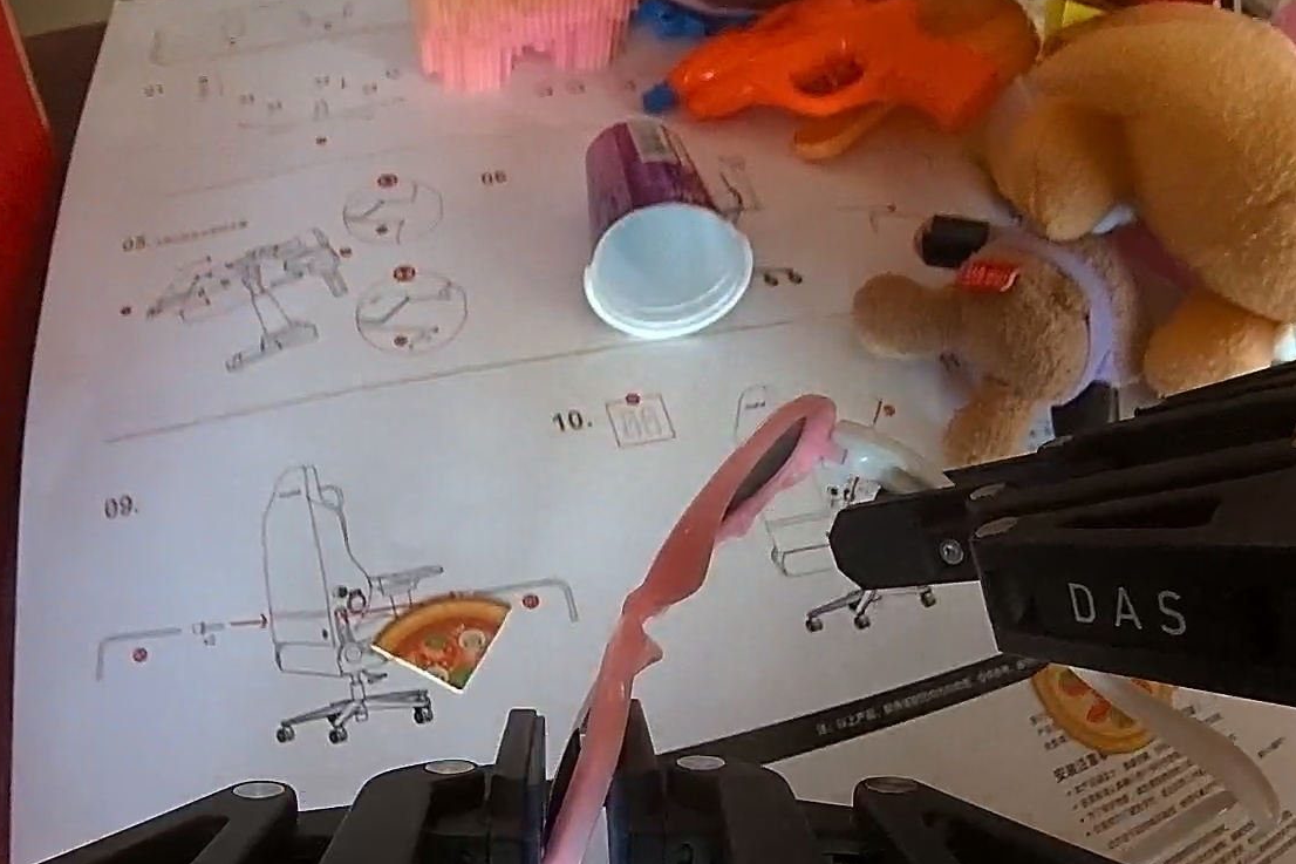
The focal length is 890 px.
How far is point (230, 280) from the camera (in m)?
0.283
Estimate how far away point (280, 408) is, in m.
0.257
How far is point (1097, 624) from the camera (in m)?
0.101
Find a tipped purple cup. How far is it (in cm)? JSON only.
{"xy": [667, 239], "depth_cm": 24.8}
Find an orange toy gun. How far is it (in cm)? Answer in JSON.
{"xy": [834, 58], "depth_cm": 29.1}
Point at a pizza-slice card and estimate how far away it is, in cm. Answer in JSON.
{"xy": [442, 645], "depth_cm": 22.5}
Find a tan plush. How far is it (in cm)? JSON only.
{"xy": [1209, 169], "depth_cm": 17.5}
